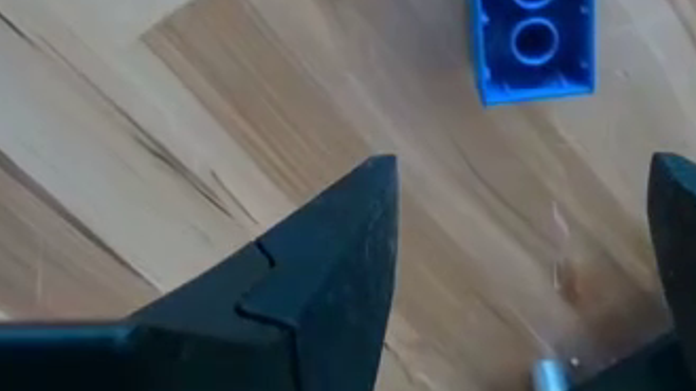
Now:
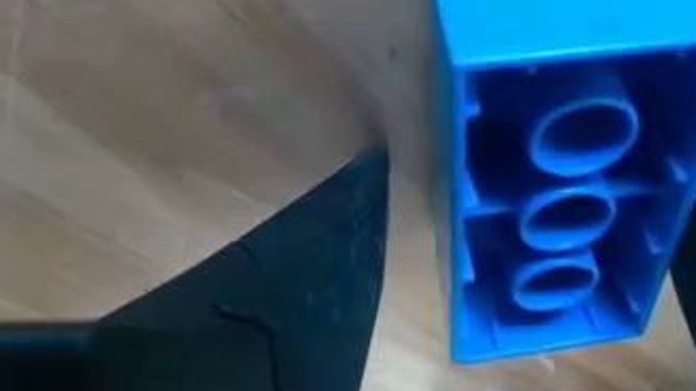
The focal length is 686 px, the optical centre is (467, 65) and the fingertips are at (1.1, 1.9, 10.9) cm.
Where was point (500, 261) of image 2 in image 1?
[503, 6]
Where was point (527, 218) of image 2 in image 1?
out of view
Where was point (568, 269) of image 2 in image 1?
[540, 27]
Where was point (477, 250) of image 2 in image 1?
out of view
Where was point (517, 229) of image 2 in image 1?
out of view
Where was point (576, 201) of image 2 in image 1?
out of view
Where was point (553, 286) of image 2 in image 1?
[534, 45]
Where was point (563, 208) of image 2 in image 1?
out of view
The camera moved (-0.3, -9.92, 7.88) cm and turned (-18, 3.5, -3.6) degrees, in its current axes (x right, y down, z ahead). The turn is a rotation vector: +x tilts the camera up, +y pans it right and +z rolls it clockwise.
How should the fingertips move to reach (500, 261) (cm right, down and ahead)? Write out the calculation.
Match in image 1: (503, 6)
Lens distortion: small
Corrected for the turn = (503, 6) rotated by (18, -3.5, 3.6) degrees = (473, -223)
Shift in y = -223 - 261 = -484 px
Pixels from centre = -223 - 65 = -288 px
Depth = (focal length * move down - pixels from centre * move ahead) / shift = (686 * (-9.92) - (-288) * 7.88) / (-484) = (-6805.12 - (-2269.44)) / (-484) = -4535.68 / (-484) = 9.4 cm
Right of the camera = (x - centre x) * depth / focal length = (500 - 467) * 9.4 / 686 = 0.5 cm
Down from the camera = (y - centre y) * depth / focal length = (261 - 65) * 9.4 / 686 = 2.7 cm
Offset = (right, down, depth) - fingertips = (0.5, 2.7, 9.4) - (1.1, 1.9, 10.9) = (-0.6, 0.8, -1.5) cm
Between the fingers? yes
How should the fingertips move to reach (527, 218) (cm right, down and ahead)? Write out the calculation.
Match in image 1: out of view, so can't triangulate
Estimated depth: about 8.5 cm
Right of the camera = (x - centre x) * depth / focal length = (527 - 467) * 8.5 / 686 = 0.7 cm
Down from the camera = (y - centre y) * depth / focal length = (218 - 65) * 8.5 / 686 = 1.9 cm
Offset = (right, down, depth) - fingertips = (0.7, 1.9, 8.5) - (1.1, 1.9, 10.9) = (-0.4, 0.0, -2.4) cm
Between the fingers? yes
